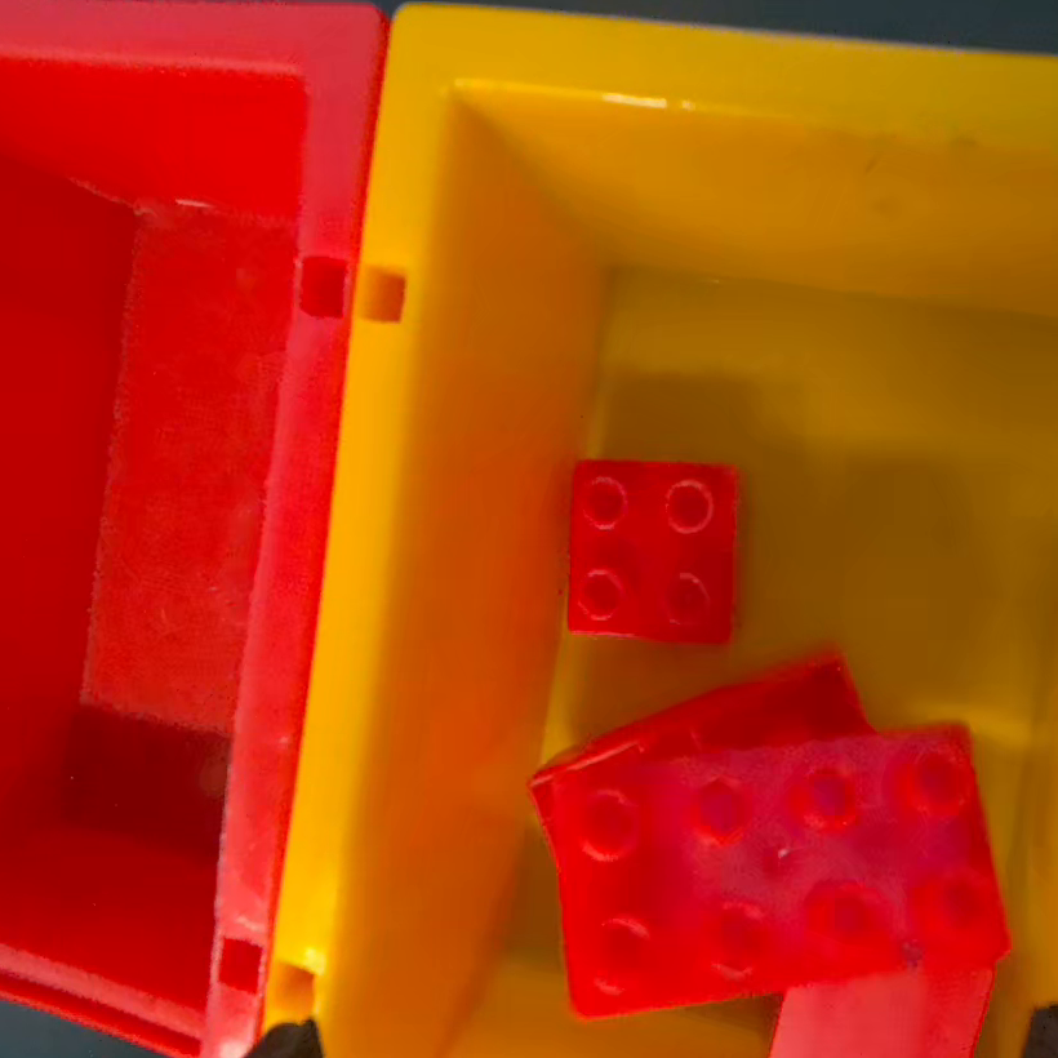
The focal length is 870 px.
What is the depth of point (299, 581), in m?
0.117
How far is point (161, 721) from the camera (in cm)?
20.8
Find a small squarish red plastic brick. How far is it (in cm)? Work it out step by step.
Position in the image: (652, 514)
Edges: (569, 548), (735, 555)
Apparent span = sqrt((735 - 569)^2 + (555 - 548)^2) = 166 px
True span ≈ 3.1 cm
Distance = focal length * true span / apparent span = 870 * 3.1 / 166 = 16.2 cm
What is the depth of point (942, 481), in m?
0.169
